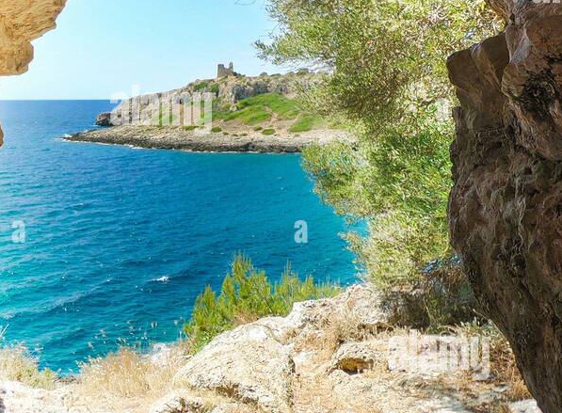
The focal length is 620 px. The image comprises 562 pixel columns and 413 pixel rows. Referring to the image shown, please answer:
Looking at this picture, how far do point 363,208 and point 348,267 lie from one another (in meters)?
18.1

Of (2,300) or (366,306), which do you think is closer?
(366,306)

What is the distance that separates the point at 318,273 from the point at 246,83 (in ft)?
121

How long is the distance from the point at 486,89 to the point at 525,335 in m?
1.71

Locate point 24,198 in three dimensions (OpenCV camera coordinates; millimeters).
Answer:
(-23741, -606, 53975)

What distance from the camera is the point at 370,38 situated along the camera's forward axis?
10.4 m

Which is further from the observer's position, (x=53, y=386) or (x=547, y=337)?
(x=53, y=386)

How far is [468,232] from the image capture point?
4.84m

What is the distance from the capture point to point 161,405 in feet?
29.7

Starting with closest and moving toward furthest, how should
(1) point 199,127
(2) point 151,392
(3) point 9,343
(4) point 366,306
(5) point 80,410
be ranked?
1. (5) point 80,410
2. (2) point 151,392
3. (4) point 366,306
4. (3) point 9,343
5. (1) point 199,127

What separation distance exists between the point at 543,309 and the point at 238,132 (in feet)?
207

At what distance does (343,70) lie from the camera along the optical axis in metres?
10.9

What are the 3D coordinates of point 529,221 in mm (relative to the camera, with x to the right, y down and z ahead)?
(1412, 69, 4000)

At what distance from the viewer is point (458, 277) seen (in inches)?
469

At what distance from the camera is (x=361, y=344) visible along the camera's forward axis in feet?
37.3

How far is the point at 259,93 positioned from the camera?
6637 centimetres

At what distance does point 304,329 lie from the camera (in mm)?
12594

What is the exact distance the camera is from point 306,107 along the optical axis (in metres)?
13.1

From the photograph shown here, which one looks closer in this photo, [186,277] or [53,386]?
[53,386]

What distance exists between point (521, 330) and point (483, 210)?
819mm

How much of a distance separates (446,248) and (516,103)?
873 cm

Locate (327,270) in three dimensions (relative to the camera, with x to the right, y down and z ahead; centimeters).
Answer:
(203, 308, 3185)

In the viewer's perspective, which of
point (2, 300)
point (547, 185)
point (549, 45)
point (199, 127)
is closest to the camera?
point (549, 45)
